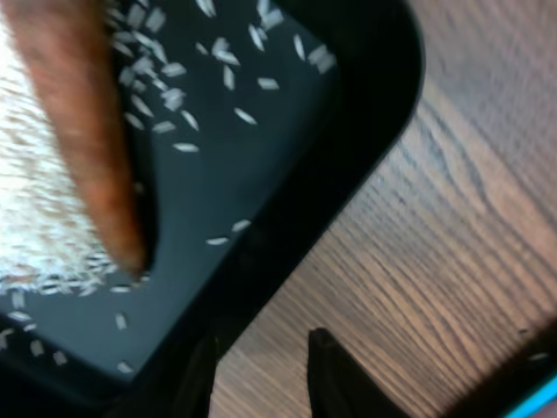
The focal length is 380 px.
### Lateral offset direction of the black tray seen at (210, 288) relative to the TCP: left or right?
left

